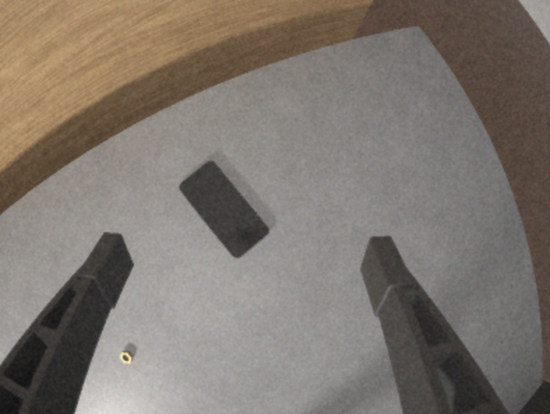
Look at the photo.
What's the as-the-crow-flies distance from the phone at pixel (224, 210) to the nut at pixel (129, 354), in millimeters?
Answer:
289 mm
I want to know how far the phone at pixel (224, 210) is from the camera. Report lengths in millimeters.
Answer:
390 mm
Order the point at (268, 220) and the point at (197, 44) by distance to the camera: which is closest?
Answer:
the point at (268, 220)
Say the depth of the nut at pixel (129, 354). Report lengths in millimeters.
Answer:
348 mm
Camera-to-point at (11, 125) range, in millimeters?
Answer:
352 mm
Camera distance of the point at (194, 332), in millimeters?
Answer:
373 mm
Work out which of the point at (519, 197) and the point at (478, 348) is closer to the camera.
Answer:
the point at (478, 348)
